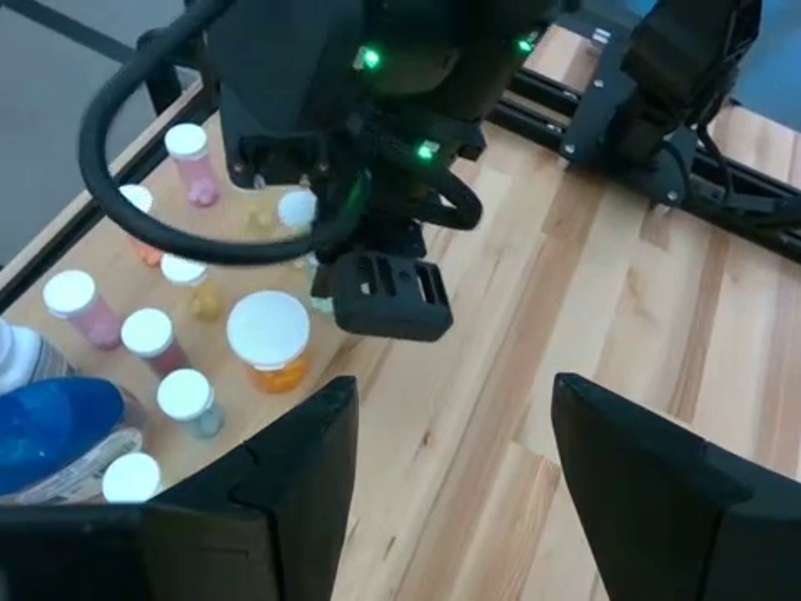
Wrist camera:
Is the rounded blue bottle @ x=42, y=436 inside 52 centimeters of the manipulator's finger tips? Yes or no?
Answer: Yes.
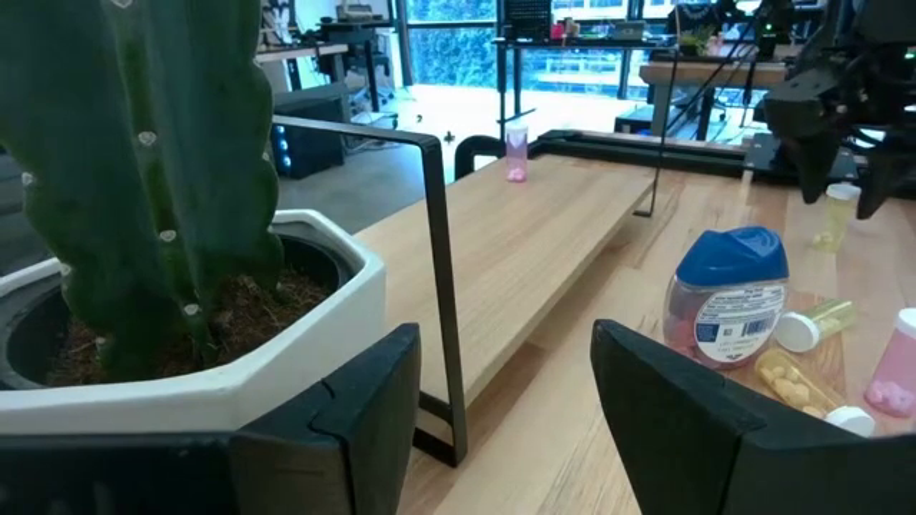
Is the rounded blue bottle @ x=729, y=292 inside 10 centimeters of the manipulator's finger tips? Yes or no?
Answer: No.
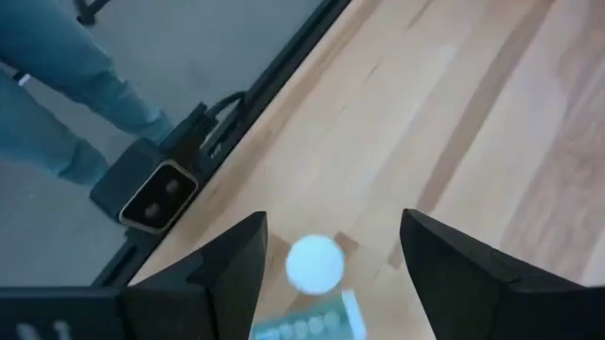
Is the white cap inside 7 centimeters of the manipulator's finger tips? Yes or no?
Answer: Yes.
